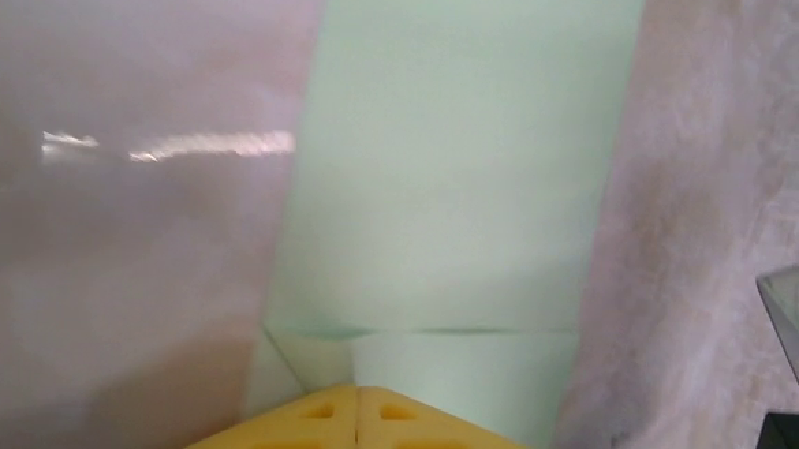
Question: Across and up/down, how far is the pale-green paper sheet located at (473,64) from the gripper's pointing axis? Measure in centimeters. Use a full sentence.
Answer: The in-plane displacement from the gripper axis to the pale-green paper sheet located at (473,64) amounts to 2.2 cm right and 5.3 cm up.

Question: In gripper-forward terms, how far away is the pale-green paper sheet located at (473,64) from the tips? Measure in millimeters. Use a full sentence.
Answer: Depth-wise, along the approach, the pale-green paper sheet located at (473,64) lies in front of the fingers by 35 mm.

